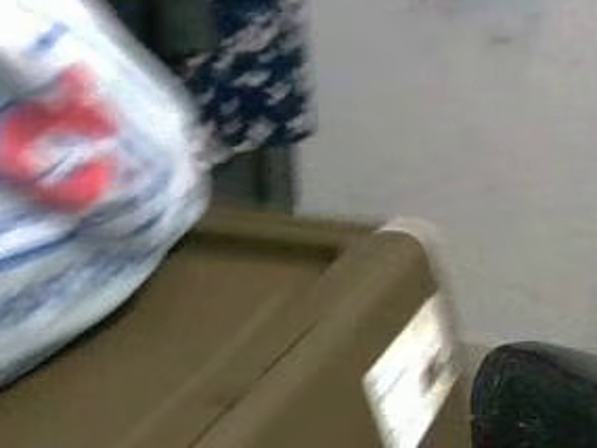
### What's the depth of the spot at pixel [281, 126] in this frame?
132.2 centimeters

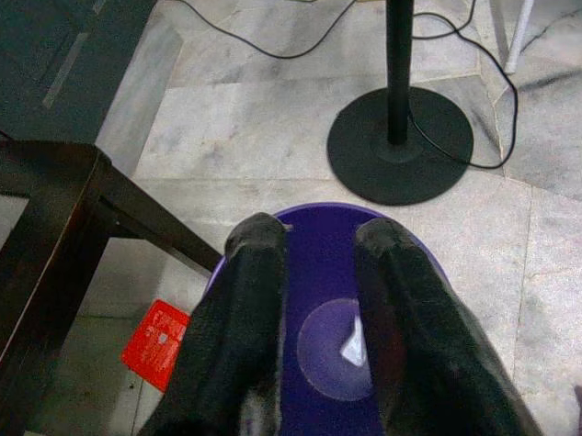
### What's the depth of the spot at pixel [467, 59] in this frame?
82.3 centimeters

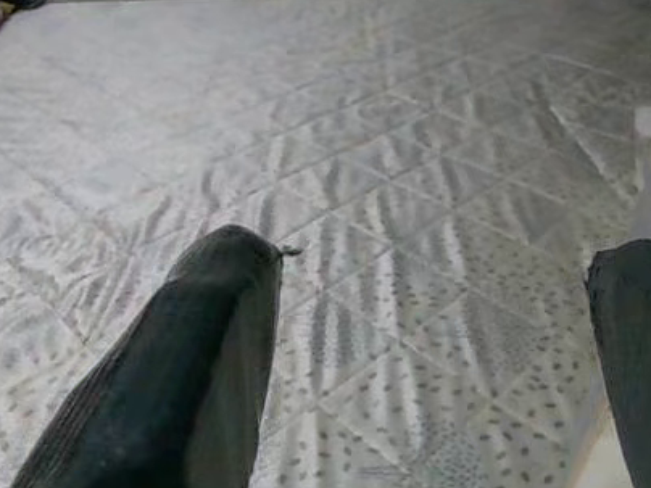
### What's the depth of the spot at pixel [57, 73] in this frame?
112.5 centimeters

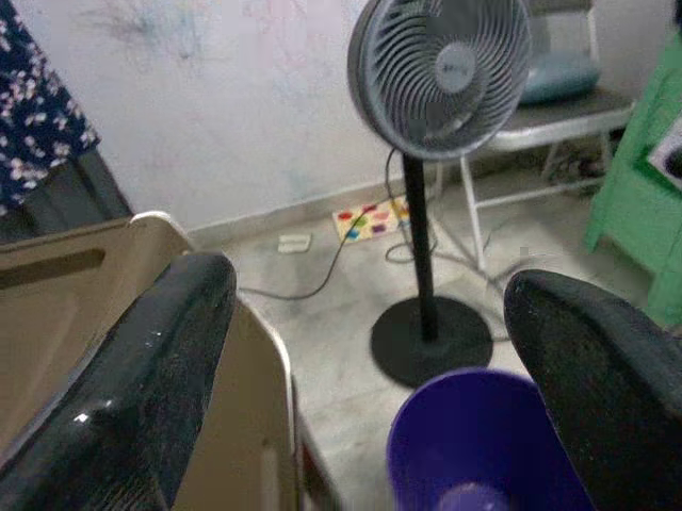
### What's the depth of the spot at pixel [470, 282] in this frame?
118.1 centimeters

